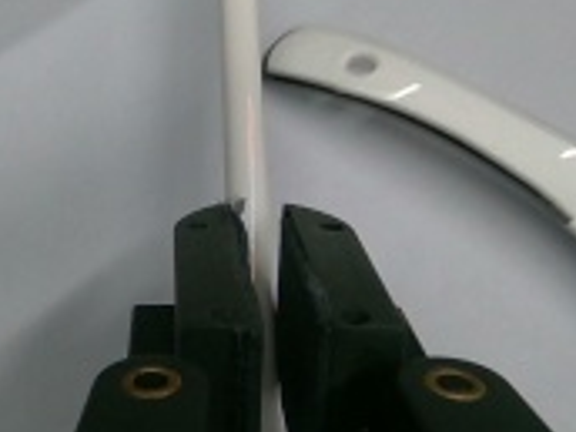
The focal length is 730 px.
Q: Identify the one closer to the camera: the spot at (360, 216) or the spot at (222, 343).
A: spot at (222, 343)
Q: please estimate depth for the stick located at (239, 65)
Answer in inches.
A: 5.2
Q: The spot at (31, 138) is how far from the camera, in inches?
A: 5.5
